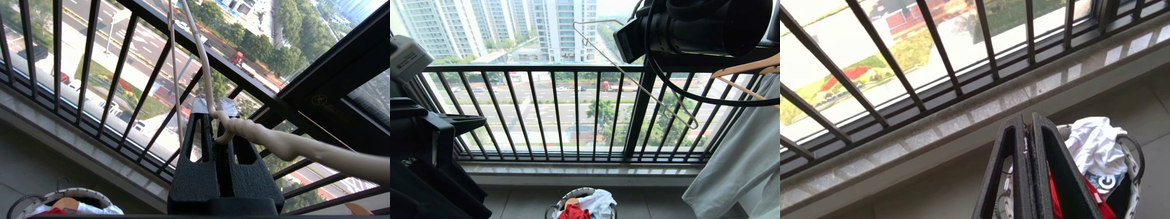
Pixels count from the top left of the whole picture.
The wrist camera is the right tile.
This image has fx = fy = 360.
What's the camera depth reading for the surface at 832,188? about 120 centimeters
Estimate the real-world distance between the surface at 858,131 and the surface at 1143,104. about 109 centimeters
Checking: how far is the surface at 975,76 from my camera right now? about 122 centimeters
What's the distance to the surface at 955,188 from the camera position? about 140 centimeters
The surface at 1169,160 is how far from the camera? about 129 centimeters
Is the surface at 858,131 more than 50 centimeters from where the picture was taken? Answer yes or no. yes
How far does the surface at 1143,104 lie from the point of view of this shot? about 140 centimeters
